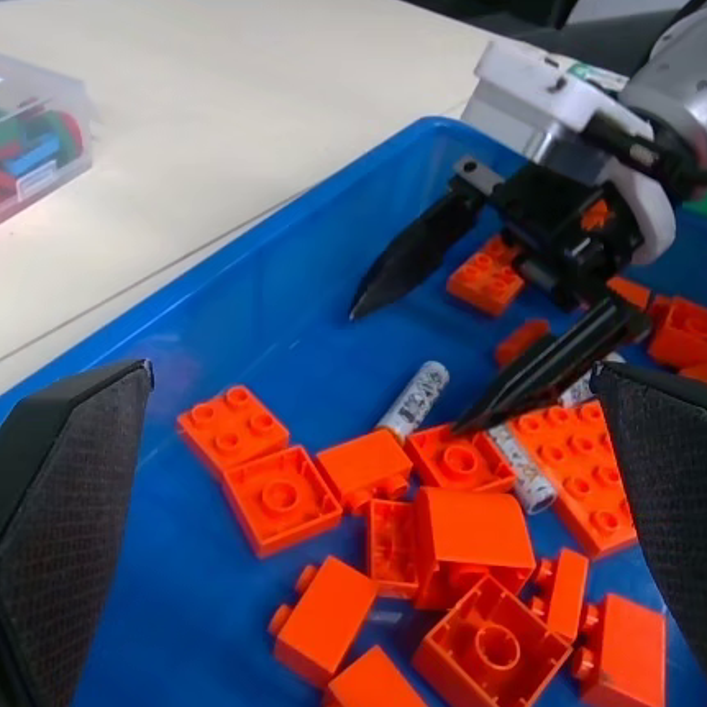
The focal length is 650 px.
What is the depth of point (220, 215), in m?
0.371
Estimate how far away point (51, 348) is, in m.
0.276
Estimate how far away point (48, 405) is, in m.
0.076
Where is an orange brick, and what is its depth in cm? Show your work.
Location: (317, 632)
Endpoints: (291, 668), (350, 567)
Size in the image = √((350 − 291)² + (668 − 567)²) = 117 px
Actual size ≈ 3.2 cm
Distance = focal length × actual size ÷ size in the image = 650 × 3.2 ÷ 117 = 17.8 cm
